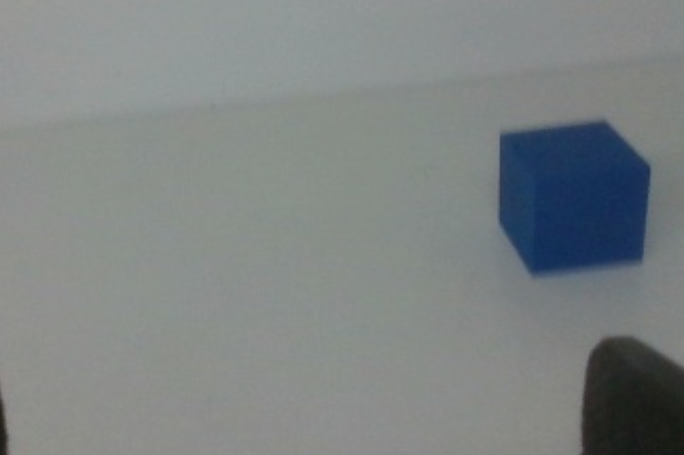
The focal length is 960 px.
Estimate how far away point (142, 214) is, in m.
0.54
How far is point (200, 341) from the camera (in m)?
0.43
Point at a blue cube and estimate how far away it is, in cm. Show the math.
Location: (574, 195)
Edge pixels: (499, 206), (648, 189)
Span in pixels = √((648 - 499)² + (206 - 189)²) = 150 px
Real span ≈ 7.0 cm
Depth = focal length × real span / span in pixels = 960 × 7.0 / 150 = 44.8 cm
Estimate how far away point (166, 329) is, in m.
0.44
